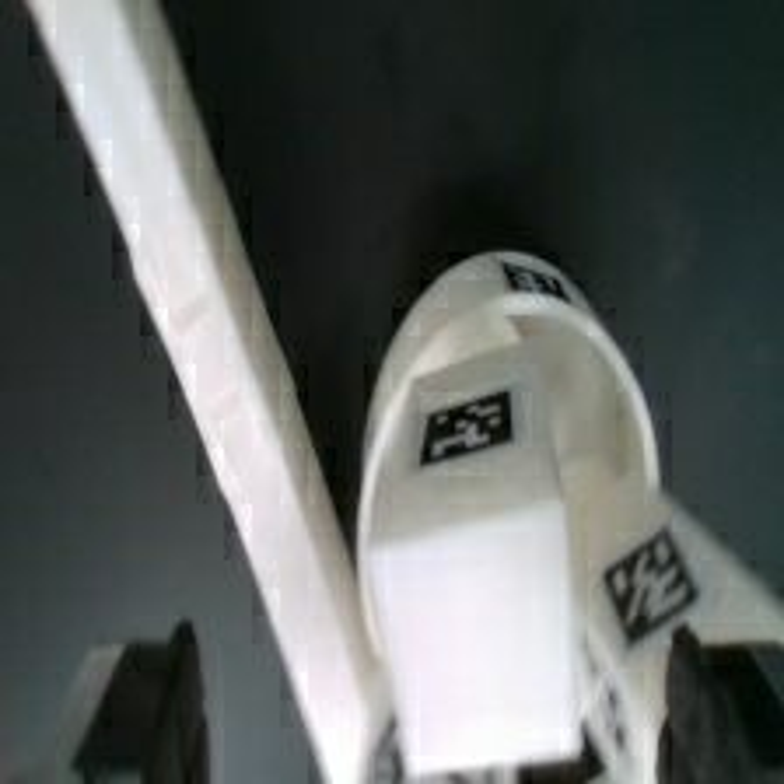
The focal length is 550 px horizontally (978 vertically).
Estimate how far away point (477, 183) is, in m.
0.193
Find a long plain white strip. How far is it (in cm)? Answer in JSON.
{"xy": [211, 351], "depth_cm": 17.0}
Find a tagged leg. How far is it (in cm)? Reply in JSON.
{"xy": [491, 439], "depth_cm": 11.8}
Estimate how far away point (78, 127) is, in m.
0.183
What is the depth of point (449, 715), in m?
0.109
